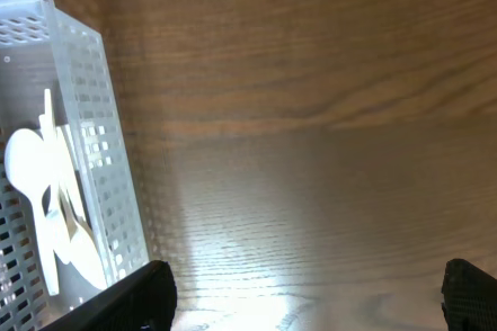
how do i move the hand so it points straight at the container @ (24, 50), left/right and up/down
0.262 meters left, 0.021 meters up.

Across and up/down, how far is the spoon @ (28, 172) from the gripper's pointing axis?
0.262 meters left, 0.087 meters down.

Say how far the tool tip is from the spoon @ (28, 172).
0.361 meters.

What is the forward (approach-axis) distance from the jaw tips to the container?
0.276 meters.

